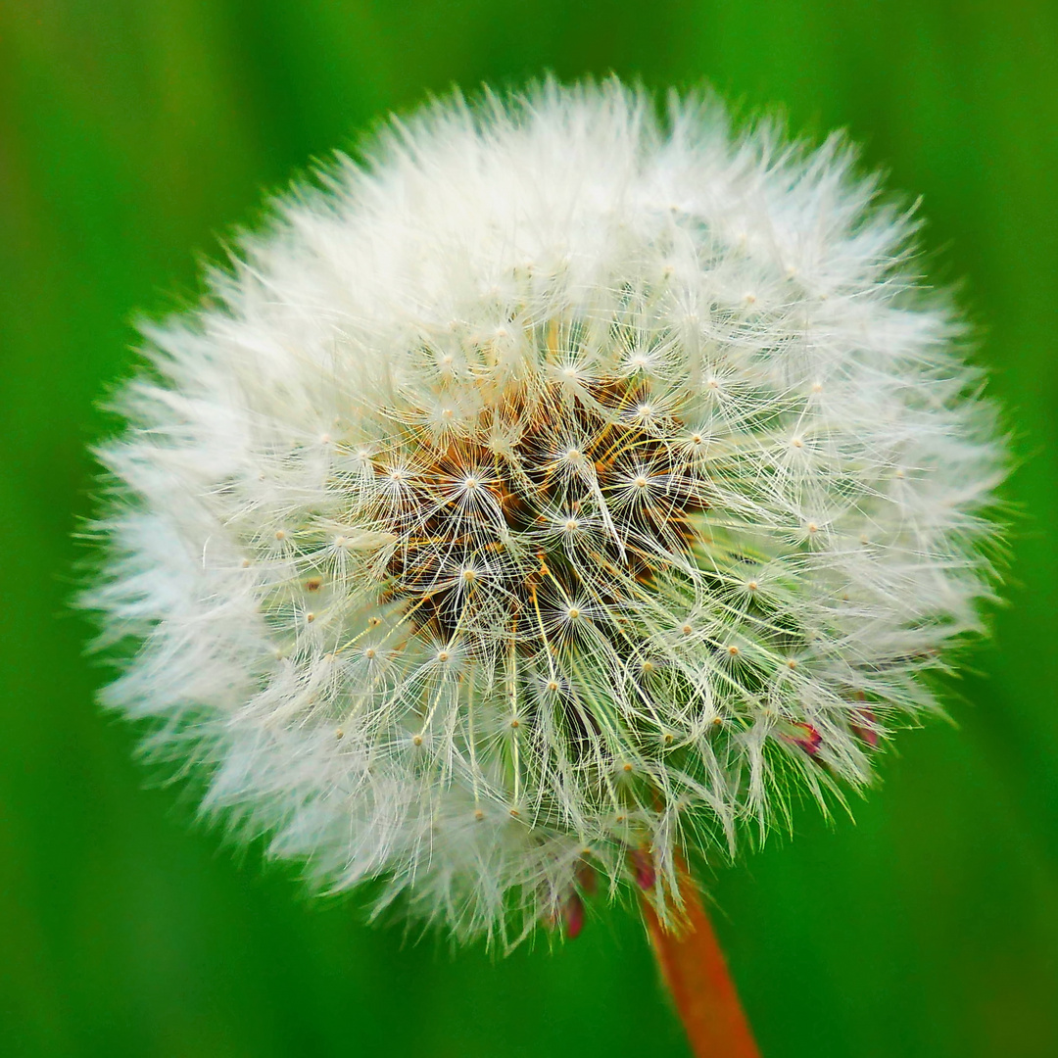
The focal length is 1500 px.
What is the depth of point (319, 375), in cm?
7.3
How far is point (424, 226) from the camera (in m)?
0.08
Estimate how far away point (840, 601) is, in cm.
7.1
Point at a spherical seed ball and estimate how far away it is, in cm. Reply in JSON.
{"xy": [544, 501], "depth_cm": 6.9}
